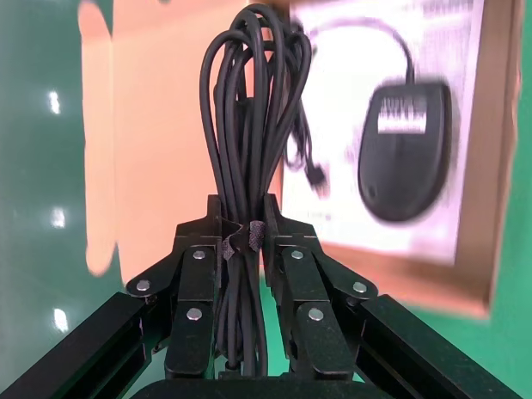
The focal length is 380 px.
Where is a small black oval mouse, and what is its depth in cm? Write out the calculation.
Location: (406, 131)
Edge pixels: (399, 221), (409, 84)
Apparent size = √((409 - 399)² + (221 - 84)²) = 137 px
True size ≈ 10.2 cm
Distance from the camera = focal length × true size / apparent size = 380 × 10.2 / 137 = 28.3 cm
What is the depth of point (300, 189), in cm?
33.3
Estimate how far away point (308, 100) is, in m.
0.319
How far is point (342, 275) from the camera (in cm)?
11.5
